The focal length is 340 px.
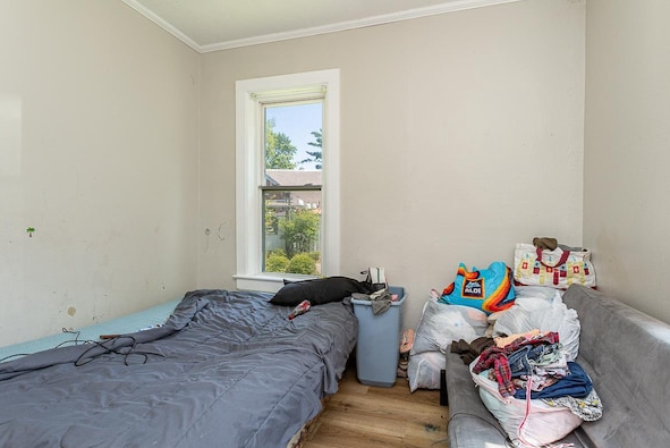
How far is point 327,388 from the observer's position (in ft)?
5.44

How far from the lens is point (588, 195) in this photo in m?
2.30

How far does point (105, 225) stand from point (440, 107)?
104 inches

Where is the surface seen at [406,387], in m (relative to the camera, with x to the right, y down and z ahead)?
(0.52, 1.18, 2.43)

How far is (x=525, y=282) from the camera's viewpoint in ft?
7.70

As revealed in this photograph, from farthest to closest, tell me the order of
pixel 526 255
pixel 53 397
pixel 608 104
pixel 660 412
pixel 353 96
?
pixel 353 96 → pixel 526 255 → pixel 608 104 → pixel 53 397 → pixel 660 412

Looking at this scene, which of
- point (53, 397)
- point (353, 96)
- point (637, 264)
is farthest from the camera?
point (353, 96)

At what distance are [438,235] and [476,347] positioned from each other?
0.96 meters

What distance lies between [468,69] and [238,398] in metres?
2.70

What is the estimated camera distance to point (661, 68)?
4.83ft

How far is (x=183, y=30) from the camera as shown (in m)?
2.98

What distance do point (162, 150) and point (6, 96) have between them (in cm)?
107

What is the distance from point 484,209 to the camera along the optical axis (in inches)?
103

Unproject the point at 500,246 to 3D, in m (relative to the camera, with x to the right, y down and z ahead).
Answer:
(1.27, 0.17, 2.57)

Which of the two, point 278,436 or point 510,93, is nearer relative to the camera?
point 278,436

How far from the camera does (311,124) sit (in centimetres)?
318

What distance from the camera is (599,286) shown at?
213 cm

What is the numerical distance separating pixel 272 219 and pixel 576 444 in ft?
8.83

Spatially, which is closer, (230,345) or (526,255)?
(230,345)

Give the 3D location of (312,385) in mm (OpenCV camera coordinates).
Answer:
(-100, 717, 1505)

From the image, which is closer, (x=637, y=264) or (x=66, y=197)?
(x=637, y=264)

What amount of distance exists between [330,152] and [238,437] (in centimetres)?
230

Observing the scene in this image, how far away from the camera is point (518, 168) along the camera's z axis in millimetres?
2538
